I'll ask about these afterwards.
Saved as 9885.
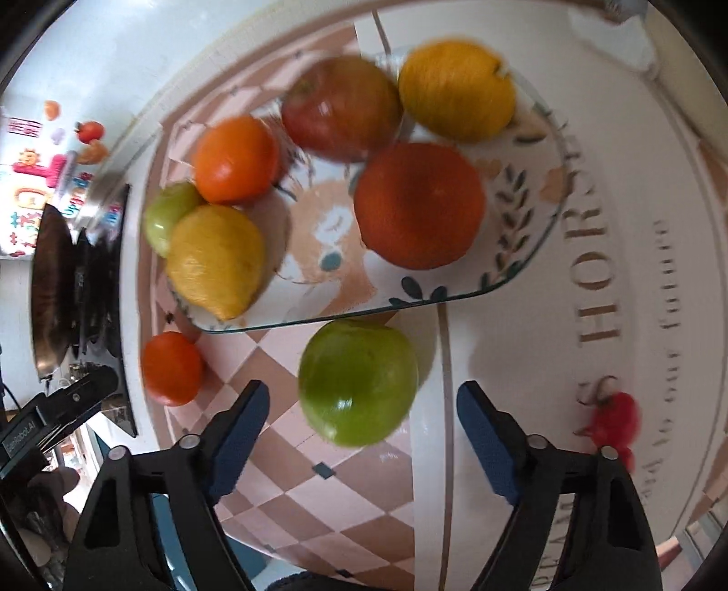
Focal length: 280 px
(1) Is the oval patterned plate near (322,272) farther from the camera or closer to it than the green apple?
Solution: Farther.
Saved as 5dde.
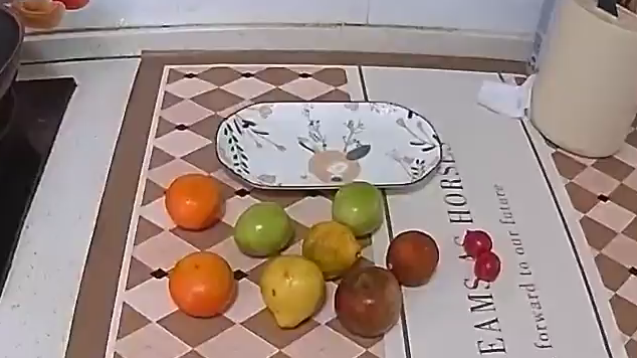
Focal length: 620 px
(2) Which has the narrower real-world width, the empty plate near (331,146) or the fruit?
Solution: The fruit.
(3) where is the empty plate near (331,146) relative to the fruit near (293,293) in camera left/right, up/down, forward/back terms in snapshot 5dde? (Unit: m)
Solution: 0.064m right, 0.161m up, 0.191m forward.
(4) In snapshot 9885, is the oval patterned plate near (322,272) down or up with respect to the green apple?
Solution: Up.
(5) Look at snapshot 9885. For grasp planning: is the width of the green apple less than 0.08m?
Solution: Yes.
